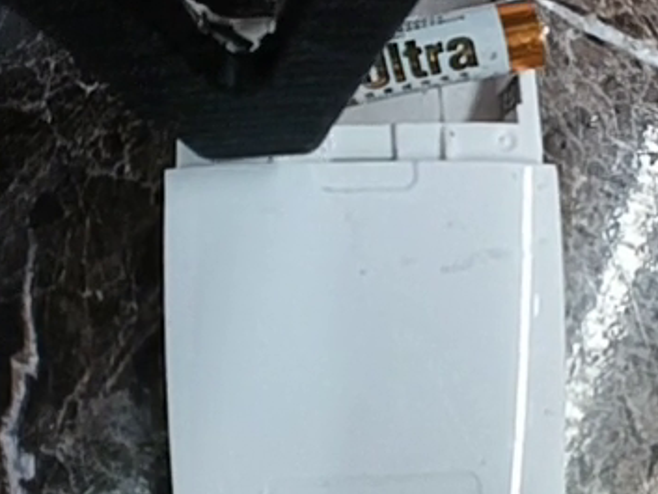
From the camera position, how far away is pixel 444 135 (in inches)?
3.39

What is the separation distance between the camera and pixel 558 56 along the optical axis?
0.105m

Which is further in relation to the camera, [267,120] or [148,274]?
[148,274]

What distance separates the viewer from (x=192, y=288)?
0.272 ft

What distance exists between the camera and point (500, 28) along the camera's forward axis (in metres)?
0.080

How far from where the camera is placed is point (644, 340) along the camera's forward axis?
10.0 centimetres

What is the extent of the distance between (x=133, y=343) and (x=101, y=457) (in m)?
0.020

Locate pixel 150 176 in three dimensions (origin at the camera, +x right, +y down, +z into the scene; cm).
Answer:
(-2.9, -1.2, 10.0)

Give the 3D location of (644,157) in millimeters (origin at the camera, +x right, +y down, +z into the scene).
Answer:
(55, -17, 103)

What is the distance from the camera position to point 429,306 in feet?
0.268

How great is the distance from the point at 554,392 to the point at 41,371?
79 millimetres

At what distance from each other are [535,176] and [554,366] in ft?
0.086

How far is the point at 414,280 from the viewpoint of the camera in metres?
0.082

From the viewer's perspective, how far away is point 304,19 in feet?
0.180

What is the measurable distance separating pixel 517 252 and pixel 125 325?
0.060m

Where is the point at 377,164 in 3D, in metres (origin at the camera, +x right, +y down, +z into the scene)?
(0.006, -0.011, 0.084)

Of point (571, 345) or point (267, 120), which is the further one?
point (571, 345)

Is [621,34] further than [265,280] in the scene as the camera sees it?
Yes

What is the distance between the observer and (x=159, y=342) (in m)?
0.098
